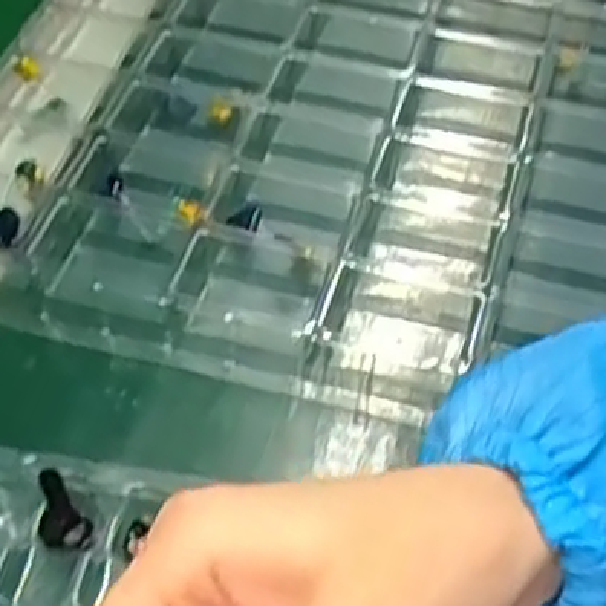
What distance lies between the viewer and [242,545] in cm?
20.9

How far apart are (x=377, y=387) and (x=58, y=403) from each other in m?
0.117

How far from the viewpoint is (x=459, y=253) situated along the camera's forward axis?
421mm

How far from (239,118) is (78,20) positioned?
10.1cm

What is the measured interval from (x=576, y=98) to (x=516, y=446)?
0.979ft

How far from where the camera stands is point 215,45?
1.629ft

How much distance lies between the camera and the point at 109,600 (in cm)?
20.6

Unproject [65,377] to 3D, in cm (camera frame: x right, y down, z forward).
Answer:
(-8.9, 2.8, 37.5)

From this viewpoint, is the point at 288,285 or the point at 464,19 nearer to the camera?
the point at 288,285

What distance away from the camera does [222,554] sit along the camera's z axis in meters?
0.208

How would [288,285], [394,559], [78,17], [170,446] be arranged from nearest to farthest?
[394,559], [170,446], [288,285], [78,17]

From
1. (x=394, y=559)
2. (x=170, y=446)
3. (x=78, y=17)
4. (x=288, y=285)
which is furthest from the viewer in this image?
(x=78, y=17)

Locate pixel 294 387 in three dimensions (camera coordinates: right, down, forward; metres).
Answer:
(-0.003, 0.032, 0.371)

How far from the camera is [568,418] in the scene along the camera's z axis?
0.791ft

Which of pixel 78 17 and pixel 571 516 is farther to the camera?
pixel 78 17

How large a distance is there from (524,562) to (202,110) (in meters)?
0.298

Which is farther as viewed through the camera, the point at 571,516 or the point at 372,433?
the point at 372,433

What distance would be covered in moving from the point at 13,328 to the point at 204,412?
3.37 inches

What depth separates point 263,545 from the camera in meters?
0.210

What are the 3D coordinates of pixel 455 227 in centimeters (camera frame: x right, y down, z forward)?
(6.4, -3.1, 42.7)

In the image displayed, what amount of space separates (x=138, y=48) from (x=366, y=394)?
216 millimetres

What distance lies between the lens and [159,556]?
0.208 metres

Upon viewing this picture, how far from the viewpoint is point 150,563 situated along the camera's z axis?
0.680 feet
